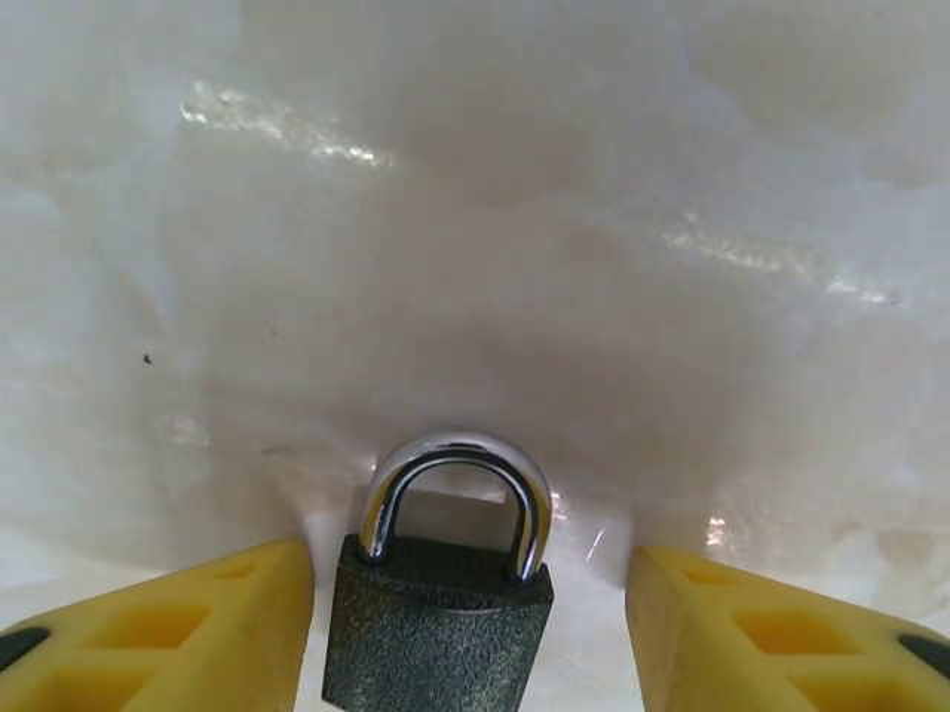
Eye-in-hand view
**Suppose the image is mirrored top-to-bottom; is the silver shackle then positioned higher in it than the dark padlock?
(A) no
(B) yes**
A

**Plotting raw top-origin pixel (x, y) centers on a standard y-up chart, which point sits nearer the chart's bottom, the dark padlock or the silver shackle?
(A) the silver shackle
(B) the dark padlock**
A

